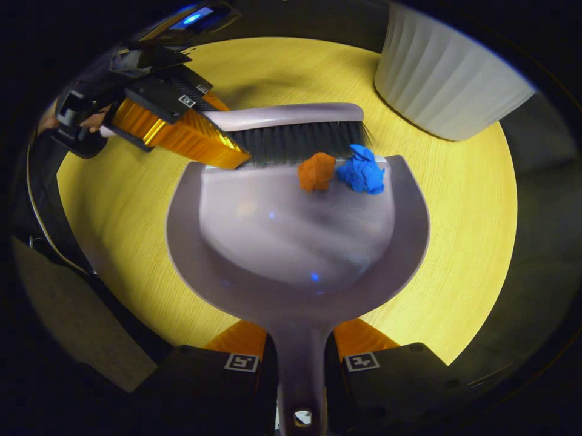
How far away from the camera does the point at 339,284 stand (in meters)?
0.153

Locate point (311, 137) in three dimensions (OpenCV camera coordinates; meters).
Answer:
(0.019, -0.087, 0.170)

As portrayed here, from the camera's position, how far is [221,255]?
0.539 ft

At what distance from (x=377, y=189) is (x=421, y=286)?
137 millimetres

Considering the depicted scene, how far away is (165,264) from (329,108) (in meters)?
0.263

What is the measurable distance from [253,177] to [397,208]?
144 millimetres

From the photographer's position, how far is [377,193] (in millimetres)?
166

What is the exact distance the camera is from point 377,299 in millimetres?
111

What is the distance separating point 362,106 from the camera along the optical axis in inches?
8.83

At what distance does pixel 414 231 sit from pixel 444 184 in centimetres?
13.2

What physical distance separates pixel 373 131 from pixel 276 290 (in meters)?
0.240

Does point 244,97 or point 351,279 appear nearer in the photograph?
point 351,279

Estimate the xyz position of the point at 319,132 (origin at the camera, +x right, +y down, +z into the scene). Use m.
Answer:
(0.027, -0.093, 0.168)

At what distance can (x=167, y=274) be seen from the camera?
19.0 centimetres

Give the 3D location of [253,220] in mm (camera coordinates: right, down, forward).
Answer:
(-34, 3, 176)

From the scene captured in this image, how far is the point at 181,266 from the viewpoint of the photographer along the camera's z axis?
0.122 meters

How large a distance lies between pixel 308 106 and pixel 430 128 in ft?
0.608

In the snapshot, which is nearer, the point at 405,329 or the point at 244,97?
the point at 405,329

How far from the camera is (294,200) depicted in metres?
0.178

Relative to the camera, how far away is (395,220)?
16.3 cm

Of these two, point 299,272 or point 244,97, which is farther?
point 244,97
